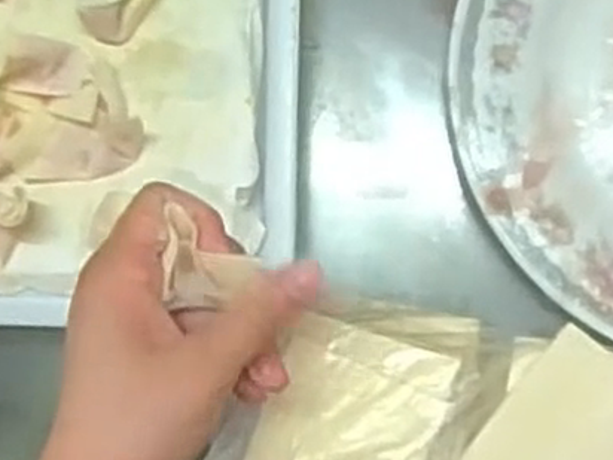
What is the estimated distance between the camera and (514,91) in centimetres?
48.0

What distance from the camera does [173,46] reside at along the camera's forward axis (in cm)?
49.0

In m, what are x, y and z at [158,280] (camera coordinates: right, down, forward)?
(-0.053, 0.018, 0.377)

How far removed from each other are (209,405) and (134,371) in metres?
0.03

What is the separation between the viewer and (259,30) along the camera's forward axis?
47.3 centimetres

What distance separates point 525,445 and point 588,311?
2.56 inches

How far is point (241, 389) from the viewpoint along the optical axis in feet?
1.26

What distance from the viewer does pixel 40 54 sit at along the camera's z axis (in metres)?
0.48

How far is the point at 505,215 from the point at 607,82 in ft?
0.25

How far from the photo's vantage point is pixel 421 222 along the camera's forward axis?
496mm

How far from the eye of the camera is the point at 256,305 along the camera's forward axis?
371 mm

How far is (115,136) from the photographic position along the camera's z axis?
0.47 m

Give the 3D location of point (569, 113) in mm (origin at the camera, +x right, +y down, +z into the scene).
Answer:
(116, -52, 479)

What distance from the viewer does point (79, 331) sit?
0.37 meters

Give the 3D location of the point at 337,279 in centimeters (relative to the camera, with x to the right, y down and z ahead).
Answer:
(1.3, 2.2, 48.6)

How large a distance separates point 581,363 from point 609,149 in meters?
0.10
